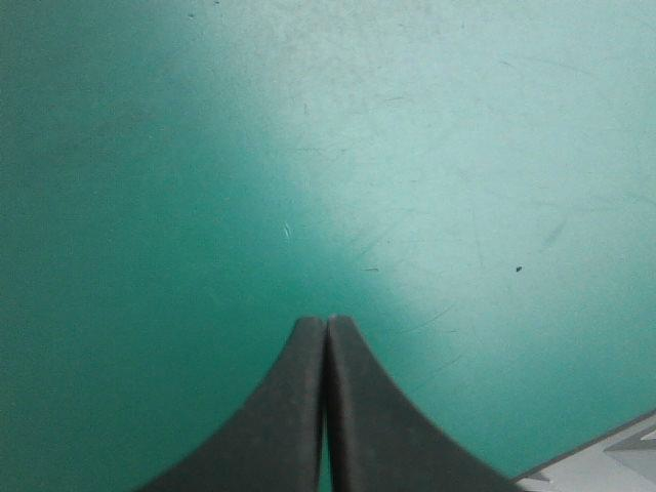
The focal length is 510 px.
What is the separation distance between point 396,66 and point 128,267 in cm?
18.5

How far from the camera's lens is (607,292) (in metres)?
0.267

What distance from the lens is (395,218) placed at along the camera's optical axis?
27.6cm

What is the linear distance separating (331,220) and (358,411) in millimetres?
202

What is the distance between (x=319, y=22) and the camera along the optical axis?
28.7 centimetres

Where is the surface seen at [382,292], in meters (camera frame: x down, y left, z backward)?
(0.039, -0.032, -0.273)

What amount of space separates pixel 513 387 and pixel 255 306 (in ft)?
0.464

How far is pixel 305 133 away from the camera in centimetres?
28.3

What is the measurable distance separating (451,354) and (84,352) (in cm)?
19.8

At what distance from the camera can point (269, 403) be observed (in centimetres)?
8.0

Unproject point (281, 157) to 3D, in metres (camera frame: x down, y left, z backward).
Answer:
(-0.036, 0.023, -0.283)

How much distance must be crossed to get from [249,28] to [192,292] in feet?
0.500

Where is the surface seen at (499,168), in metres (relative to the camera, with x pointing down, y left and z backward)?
(-0.028, -0.095, -0.275)

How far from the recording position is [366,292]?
10.75 inches

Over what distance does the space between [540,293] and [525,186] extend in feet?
0.189

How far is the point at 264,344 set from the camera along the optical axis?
27.4 centimetres

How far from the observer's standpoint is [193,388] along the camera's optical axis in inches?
10.79

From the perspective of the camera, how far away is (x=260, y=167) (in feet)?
0.927
